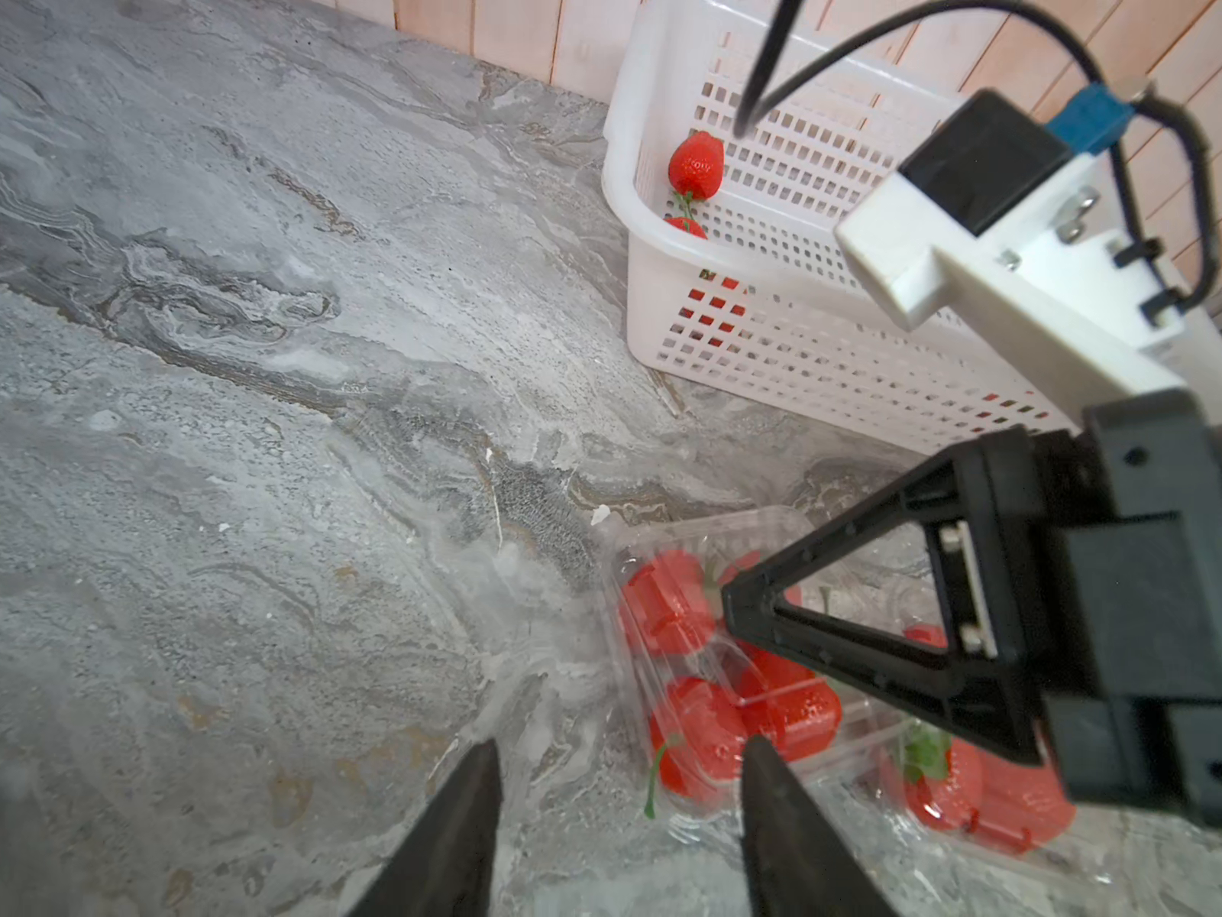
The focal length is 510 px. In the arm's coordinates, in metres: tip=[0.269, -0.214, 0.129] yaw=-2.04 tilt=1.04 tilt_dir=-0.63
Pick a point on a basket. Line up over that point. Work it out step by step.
Basket: at (751, 313)
Spot straight below the gripper: (534, 784)
Offset right in the image ≈ 0.075 m
Offset up in the image ≈ 0.175 m
Image right, in the arm's axes = (cos(yaw), sin(yaw)) = (cos(-2.04), sin(-2.04)) = (-0.452, -0.892)
Image up, in the arm's axes = (-sin(yaw), cos(yaw)) = (0.892, -0.452)
Move = offset right * image right + offset up * image up = 0.075 * (-0.452, -0.892) + 0.175 * (0.892, -0.452) = (0.122, -0.146) m
New position = tip + move = (0.269, -0.214) + (0.122, -0.146) = (0.391, -0.360) m
Length of the move = sqrt(0.122^2 + (-0.146)^2) = 0.190 m
Already lined up (within 0.02 m)? 0.190 >= 0.02, so no
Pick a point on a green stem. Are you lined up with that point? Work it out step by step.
Green stem: at (649, 813)
Spot straight below the gripper: (534, 784)
Offset right in the image ≈ 0.045 m
Offset up in the image ≈ -0.009 m
Image right, in the arm's axes = (cos(yaw), sin(yaw)) = (cos(-2.04), sin(-2.04)) = (-0.452, -0.892)
Image up, in the arm's axes = (-sin(yaw), cos(yaw)) = (0.892, -0.452)
Move = offset right * image right + offset up * image up = 0.045 * (-0.452, -0.892) + (-0.009) * (0.892, -0.452) = (-0.028, -0.036) m
New position = tip + move = (0.269, -0.214) + (-0.028, -0.036) = (0.241, -0.250) m
Length of the move = sqrt((-0.028)^2 + (-0.036)^2) = 0.046 m
Lined up (within 0.02 m)? 0.046 >= 0.02, so no
